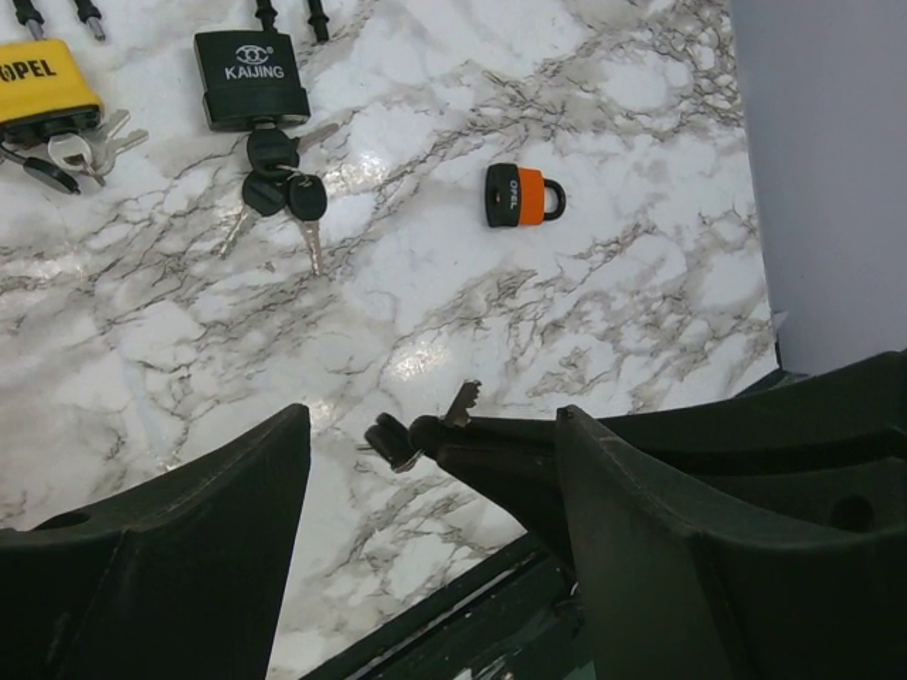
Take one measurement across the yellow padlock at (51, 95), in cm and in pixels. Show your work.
True span ≈ 4.5 cm
Edges: (51, 40), (51, 135)
Span in the image = 135 - 40 = 95 px
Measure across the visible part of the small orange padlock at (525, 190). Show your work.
True span ≈ 4.1 cm
Edges: (525, 169), (525, 225)
Span in the image = 225 - 169 = 56 px
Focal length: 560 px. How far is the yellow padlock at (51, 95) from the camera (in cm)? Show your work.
Depth = focal length × true span / span in the image = 560 × 4.5 / 95 = 26.5 cm
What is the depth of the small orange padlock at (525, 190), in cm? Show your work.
Depth = focal length × true span / span in the image = 560 × 4.1 / 56 = 41.0 cm
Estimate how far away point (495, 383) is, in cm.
44.3
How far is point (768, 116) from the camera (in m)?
0.574
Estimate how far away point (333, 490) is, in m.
0.386
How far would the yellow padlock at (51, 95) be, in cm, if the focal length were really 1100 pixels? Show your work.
Depth = focal length × true span / span in the image = 1100 × 4.5 / 95 = 52.1 cm
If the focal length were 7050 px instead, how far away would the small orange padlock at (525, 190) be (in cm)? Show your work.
Depth = focal length × true span / span in the image = 7050 × 4.1 / 56 = 516.2 cm
